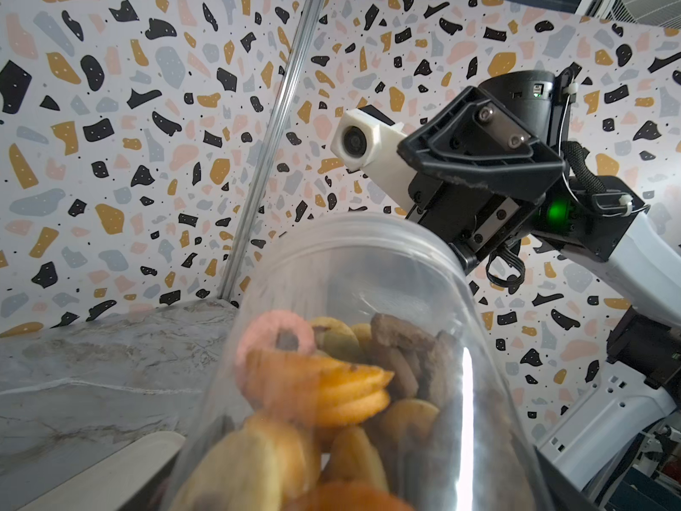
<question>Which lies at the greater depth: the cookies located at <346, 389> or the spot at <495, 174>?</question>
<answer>The spot at <495, 174>.</answer>
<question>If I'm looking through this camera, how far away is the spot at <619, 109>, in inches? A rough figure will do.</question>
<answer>Approx. 22 inches.</answer>
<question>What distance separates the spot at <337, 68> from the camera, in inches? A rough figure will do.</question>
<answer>Approx. 30 inches.</answer>
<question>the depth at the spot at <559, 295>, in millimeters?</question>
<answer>Approx. 595 millimeters.</answer>
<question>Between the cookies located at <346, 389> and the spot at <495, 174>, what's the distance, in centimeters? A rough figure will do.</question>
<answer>Approx. 11 centimeters.</answer>
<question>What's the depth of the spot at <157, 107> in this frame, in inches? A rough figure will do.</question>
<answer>Approx. 22 inches.</answer>
